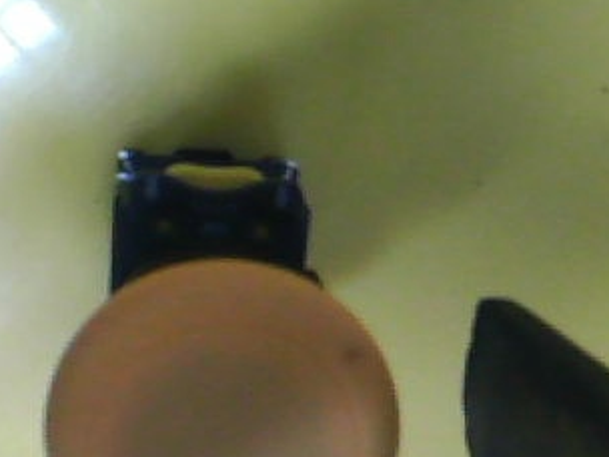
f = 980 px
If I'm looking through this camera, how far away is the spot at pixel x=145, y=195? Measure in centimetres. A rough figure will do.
14 centimetres
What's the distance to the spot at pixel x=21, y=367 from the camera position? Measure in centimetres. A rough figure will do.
19 centimetres
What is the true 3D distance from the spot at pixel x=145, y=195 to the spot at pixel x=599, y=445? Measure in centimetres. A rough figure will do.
7 centimetres
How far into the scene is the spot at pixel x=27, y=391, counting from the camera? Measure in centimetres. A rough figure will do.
19 centimetres
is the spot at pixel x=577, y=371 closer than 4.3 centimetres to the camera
No
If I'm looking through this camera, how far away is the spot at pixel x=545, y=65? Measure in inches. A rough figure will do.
7 inches
